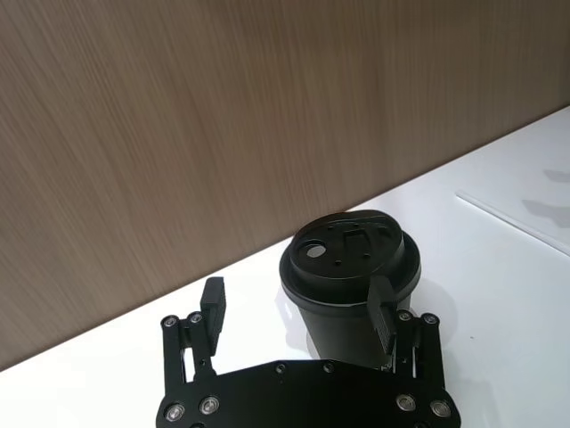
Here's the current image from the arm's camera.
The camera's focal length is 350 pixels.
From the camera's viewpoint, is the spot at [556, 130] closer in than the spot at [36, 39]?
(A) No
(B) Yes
(A) No
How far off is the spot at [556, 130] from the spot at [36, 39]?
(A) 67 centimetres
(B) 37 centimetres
(A) 67 centimetres
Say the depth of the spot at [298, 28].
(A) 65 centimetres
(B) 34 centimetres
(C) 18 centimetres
(B) 34 centimetres
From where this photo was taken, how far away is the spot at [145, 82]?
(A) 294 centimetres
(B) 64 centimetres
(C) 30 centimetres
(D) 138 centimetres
(C) 30 centimetres
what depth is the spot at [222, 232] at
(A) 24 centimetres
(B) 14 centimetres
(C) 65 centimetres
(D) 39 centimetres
(D) 39 centimetres
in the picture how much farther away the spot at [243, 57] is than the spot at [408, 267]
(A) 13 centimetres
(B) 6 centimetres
(A) 13 centimetres
